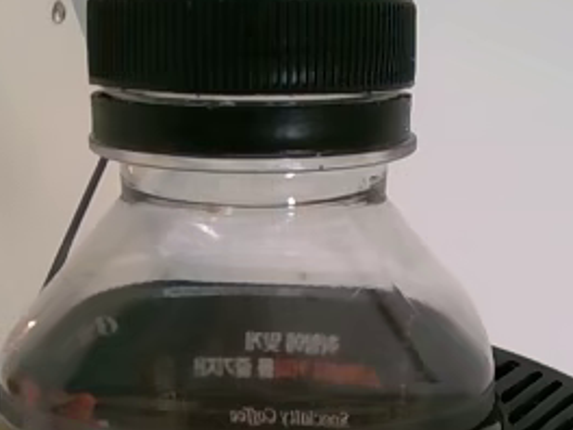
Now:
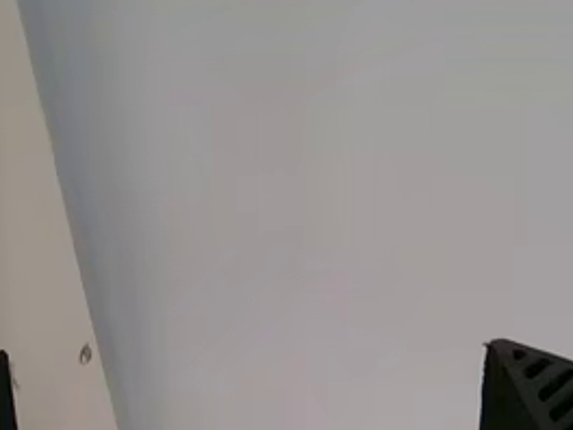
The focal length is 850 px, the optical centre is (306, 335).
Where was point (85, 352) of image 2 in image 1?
[58, 9]
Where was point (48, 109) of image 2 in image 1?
out of view
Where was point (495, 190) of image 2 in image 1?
out of view
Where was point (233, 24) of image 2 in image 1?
out of view
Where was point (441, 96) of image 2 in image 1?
out of view
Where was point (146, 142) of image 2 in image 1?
out of view
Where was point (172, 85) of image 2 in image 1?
out of view
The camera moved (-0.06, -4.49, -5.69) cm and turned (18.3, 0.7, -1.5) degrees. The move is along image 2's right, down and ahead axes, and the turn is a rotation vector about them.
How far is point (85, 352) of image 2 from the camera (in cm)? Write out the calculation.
Same point in image 1: (58, 9)
Lens distortion: small
Corrected for the turn = (58, 9) rotated by (-18.3, -0.7, 1.5) degrees = (68, 289)
Shift in y = 289 - 352 = -63 px
Pixels from centre = 289 - 335 = -46 px
Depth = (focal length * move down - pixels from centre * move ahead) / shift = (850 * (-4.49) - (-46) * (-5.69)) / (-63) = (-3816.5 - 261.74) / (-63) = -4078.24 / (-63) = 64.7 cm
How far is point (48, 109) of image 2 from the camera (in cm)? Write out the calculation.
Same point in image 1: out of view, so can't triangulate
Depth ~ 54.2 cm
